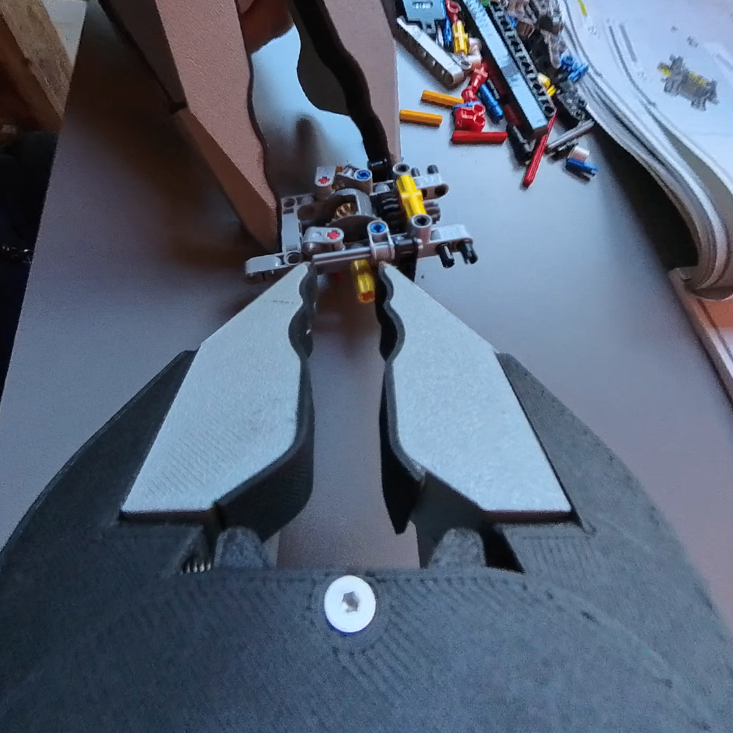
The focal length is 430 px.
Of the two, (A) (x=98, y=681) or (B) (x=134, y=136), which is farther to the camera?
(B) (x=134, y=136)

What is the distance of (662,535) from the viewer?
0.067 m

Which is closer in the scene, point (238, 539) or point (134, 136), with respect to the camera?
point (238, 539)

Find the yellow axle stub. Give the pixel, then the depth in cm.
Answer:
(362,280), 15.3 cm

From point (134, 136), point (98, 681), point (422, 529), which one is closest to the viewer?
point (98, 681)

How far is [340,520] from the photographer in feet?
0.507

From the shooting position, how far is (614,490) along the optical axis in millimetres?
72

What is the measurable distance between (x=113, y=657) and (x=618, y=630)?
5.5 cm

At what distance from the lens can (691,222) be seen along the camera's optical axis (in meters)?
0.199

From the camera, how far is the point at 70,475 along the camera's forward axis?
0.069 m

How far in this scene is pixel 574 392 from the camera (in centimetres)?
18.7

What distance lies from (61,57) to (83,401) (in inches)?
47.09

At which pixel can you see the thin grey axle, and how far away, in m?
(334, 255), 0.149 m

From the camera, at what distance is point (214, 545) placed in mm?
67

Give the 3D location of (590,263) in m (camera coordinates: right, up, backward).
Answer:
(0.109, 0.053, -0.209)

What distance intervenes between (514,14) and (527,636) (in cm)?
32.7

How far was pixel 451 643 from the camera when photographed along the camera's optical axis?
2.04 inches

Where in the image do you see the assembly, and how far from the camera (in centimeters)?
[362, 219], 15.8 centimeters

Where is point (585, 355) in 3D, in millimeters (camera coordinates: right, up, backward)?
(96, 7, -193)

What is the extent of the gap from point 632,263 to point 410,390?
0.611 ft
